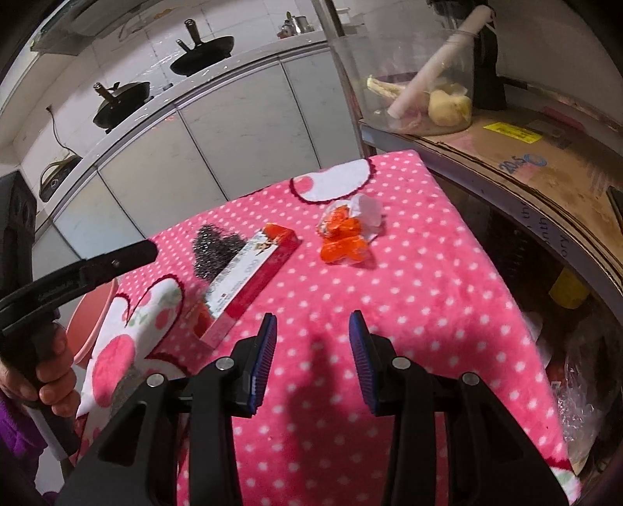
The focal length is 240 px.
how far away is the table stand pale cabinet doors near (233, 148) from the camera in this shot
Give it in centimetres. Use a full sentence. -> The estimated depth of the table stand pale cabinet doors near (233, 148) from the camera is 77.1 centimetres.
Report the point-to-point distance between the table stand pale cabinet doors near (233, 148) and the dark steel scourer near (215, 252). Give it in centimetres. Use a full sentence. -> The table stand pale cabinet doors near (233, 148) and the dark steel scourer near (215, 252) are 70.0 centimetres apart.
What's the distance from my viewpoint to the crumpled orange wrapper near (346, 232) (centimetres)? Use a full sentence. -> The range from the camera to the crumpled orange wrapper near (346, 232) is 19.4 centimetres.
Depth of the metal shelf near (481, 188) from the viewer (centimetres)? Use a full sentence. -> The distance from the camera to the metal shelf near (481, 188) is 21.8 centimetres.
